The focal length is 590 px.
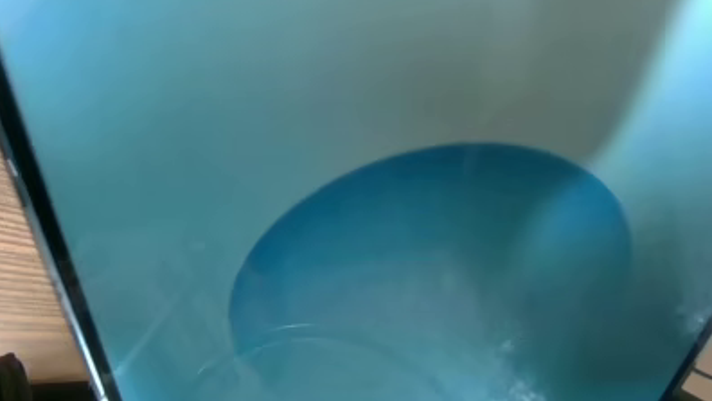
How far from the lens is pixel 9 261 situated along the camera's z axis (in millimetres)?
243

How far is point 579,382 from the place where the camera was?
0.258ft

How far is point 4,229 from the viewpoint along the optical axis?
220 millimetres

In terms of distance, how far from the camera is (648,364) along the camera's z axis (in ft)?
0.25

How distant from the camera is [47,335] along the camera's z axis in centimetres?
33.7

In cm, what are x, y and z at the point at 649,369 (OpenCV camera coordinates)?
(3.8, 2.2, 7.8)

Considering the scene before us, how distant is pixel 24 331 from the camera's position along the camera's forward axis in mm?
320

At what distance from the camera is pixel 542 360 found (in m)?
0.08

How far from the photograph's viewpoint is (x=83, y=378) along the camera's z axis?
1.463 ft

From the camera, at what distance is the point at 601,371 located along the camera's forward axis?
0.08 m
